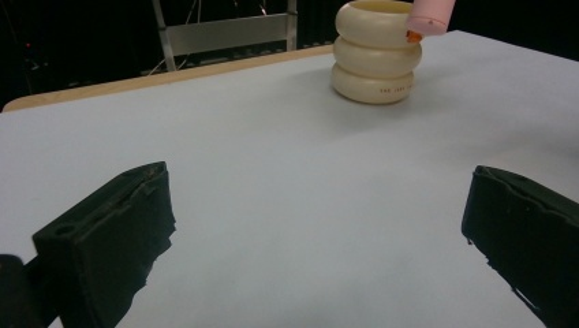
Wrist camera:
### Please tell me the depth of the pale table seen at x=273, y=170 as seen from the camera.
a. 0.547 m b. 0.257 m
b

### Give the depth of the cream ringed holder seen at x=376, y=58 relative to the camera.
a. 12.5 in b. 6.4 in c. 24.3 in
a

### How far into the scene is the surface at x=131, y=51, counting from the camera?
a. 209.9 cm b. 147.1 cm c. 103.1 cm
b

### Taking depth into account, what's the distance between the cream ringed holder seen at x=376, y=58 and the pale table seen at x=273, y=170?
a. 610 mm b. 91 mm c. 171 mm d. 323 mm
c

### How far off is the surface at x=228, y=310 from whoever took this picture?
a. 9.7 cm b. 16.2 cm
b

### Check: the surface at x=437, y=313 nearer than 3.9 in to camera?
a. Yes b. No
b

